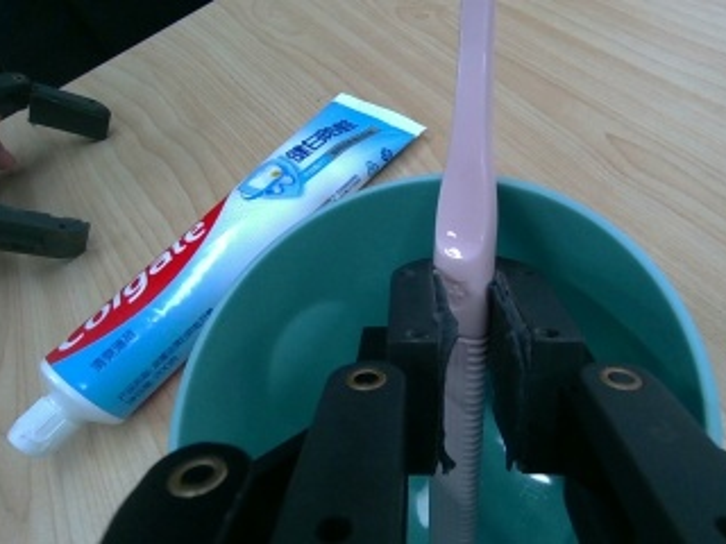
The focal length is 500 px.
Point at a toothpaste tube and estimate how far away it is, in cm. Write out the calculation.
Location: (212, 259)
Opposite edges: (22, 449), (376, 107)
Apparent size = √((376 - 22)² + (449 - 107)²) = 492 px
Actual size ≈ 20.9 cm
Distance = focal length · actual size / apparent size = 500 · 20.9 / 492 = 21.2 cm
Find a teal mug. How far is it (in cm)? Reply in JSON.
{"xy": [282, 341], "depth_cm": 11.3}
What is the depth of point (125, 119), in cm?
32.1
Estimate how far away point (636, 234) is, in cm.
20.0
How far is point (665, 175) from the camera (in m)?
0.212
